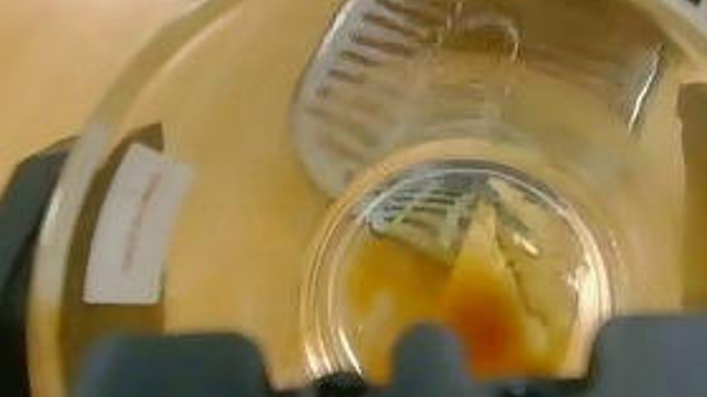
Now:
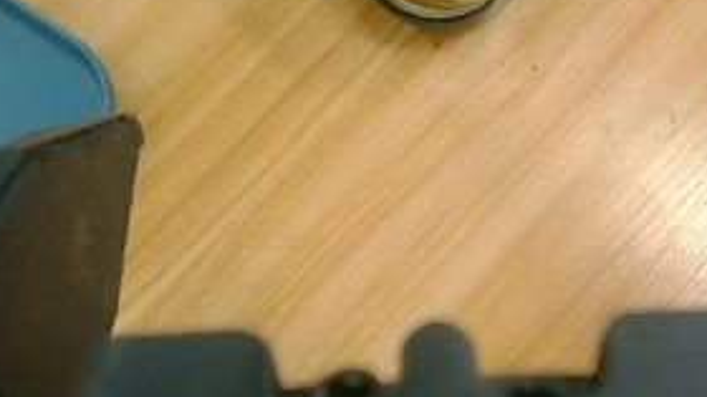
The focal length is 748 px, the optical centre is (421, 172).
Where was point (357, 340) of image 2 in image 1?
out of view
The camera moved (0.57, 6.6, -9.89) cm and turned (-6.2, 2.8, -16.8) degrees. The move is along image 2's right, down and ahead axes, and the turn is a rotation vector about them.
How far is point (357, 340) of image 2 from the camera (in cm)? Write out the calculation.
Match in image 1: out of view, so can't triangulate
Depth ≈ 29.0 cm
